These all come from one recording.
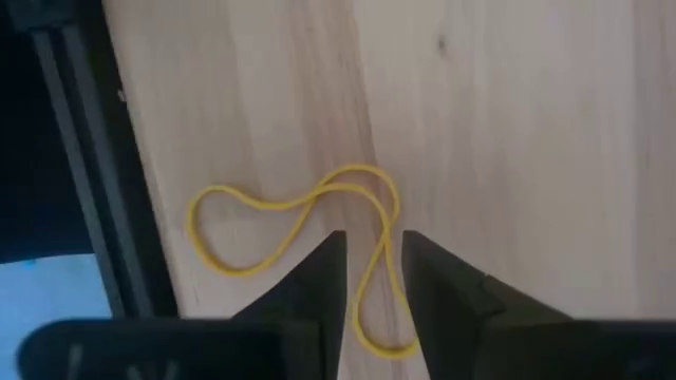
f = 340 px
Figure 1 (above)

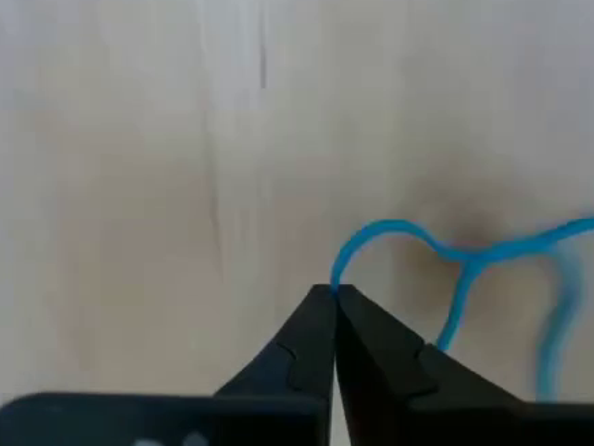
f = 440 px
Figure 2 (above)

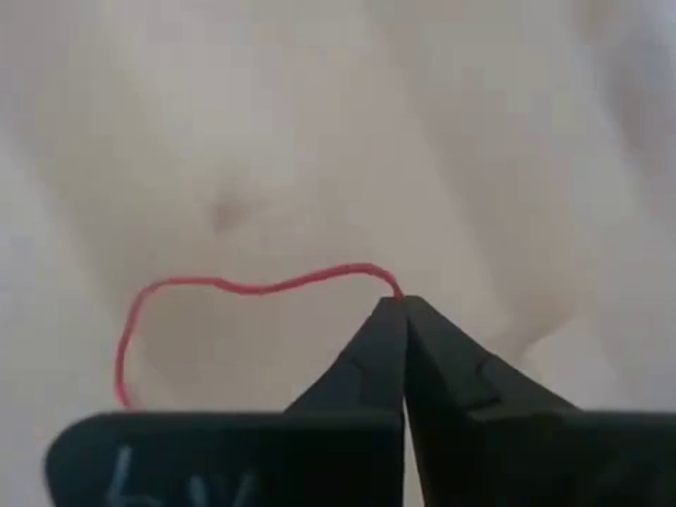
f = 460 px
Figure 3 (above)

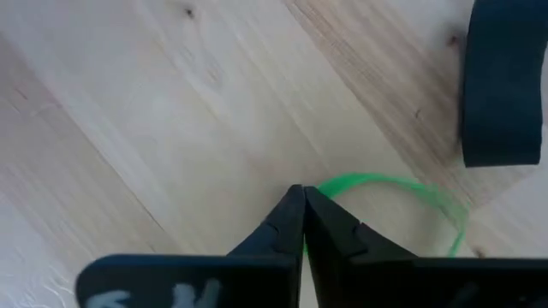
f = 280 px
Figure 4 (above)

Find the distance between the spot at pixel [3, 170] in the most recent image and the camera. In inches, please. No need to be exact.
4

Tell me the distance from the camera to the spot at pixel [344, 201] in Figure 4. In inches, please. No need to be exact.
4

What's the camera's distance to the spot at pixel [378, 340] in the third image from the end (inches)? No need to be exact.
3

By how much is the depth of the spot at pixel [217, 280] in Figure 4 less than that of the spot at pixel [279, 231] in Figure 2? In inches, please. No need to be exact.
3

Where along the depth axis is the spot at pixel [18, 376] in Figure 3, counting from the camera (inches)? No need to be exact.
7

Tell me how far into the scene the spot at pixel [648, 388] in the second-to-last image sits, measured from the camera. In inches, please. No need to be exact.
9

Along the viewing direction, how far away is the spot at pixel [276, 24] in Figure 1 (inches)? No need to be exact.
5

